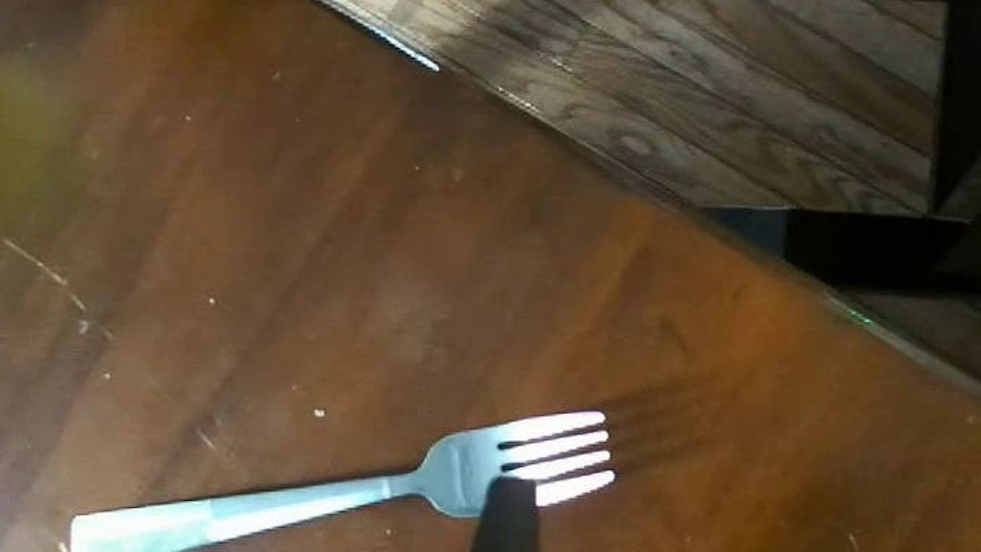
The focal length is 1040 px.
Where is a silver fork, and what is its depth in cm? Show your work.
Pixel: (541, 451)
Opposite edges: (71, 531), (607, 451)
Size in pixels = sqrt((607 - 71)**2 + (531 - 451)**2) = 542 px
Real size ~ 18.7 cm
Depth = focal length * real size / size in pixels = 1040 * 18.7 / 542 = 35.9 cm
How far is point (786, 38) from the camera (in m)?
1.15
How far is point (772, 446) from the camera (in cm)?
32.5
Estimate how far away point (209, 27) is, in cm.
36.7
